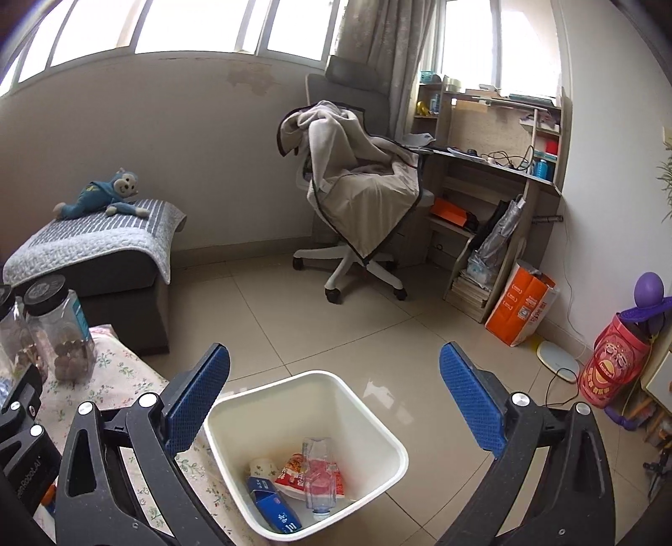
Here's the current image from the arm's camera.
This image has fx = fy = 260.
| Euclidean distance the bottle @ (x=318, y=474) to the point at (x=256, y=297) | 76.0 centimetres |
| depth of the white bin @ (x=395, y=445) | 28.6 centimetres |
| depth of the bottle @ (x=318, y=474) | 36.7 centimetres |
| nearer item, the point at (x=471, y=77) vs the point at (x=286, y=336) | the point at (x=286, y=336) |
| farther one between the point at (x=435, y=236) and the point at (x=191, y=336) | the point at (x=435, y=236) |
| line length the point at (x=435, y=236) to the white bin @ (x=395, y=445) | 155.0 centimetres |
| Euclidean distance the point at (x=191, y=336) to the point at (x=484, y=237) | 123.8 centimetres |
